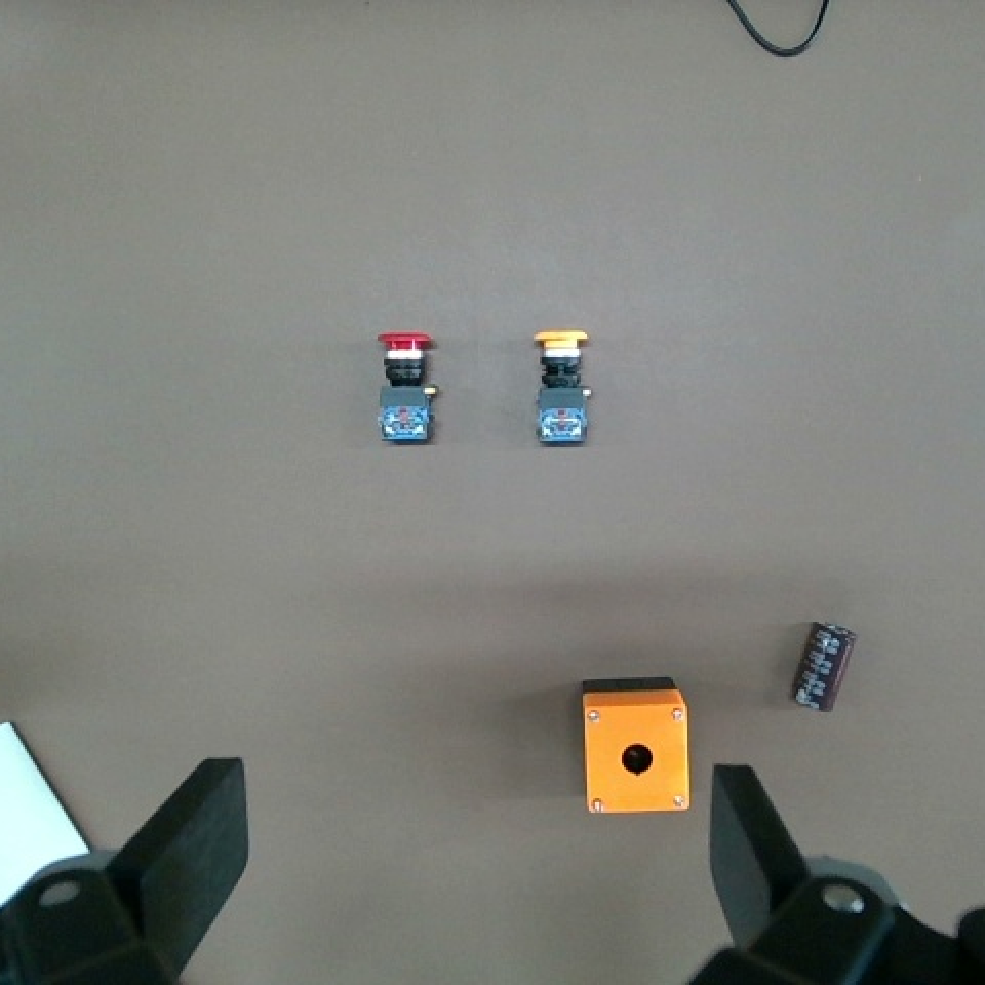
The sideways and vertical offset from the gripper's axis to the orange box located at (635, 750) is 8.3 cm to the right and 16.9 cm down.
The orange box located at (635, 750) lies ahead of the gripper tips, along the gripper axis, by 38.8 cm.
